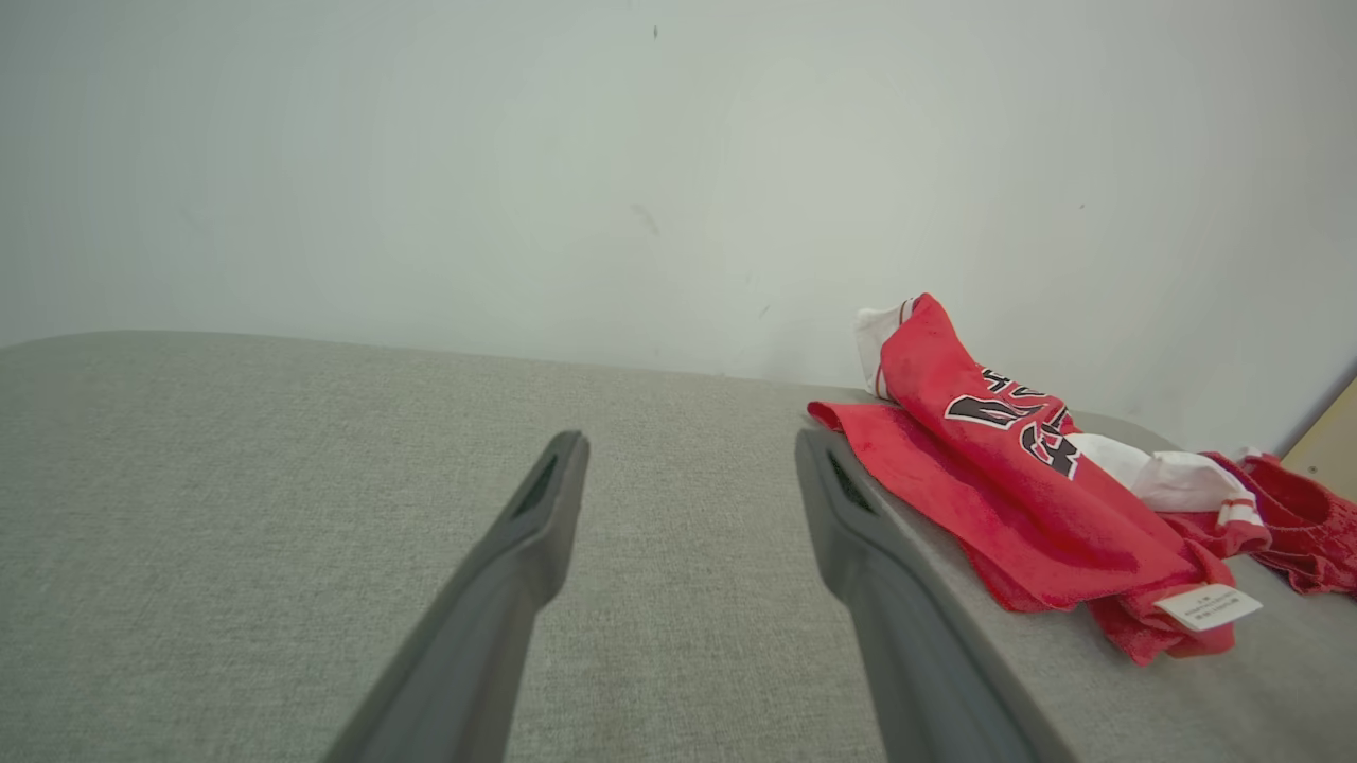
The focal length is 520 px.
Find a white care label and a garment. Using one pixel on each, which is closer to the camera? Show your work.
White care label: pixel (1213, 605), depth ~ 19.9 cm
Garment: pixel (968, 451), depth ~ 31.9 cm
Depths: 19.9 < 31.9
Closer to the camera: white care label
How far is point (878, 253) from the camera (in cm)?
62.0
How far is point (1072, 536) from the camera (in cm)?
25.7
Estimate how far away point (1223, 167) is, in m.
0.658
